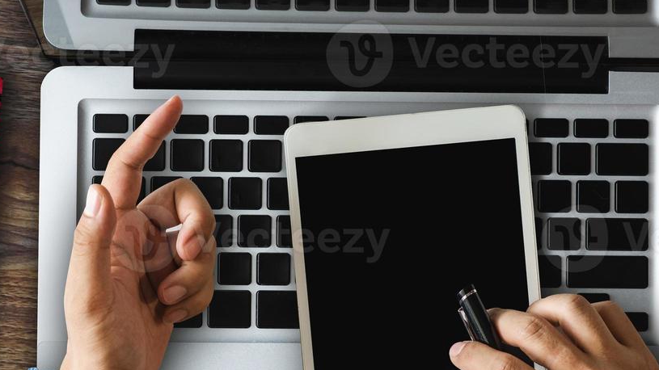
> How far off is the white tablet at (405, 279) from whoever took this picture?
0.520m, roughly.
> Please tell me the depth of the silver laptop as seen from the camera.
About 0.531m.
> What's the depth to the spot at pixel (399, 293)?
The spot at pixel (399, 293) sits about 0.520m away.
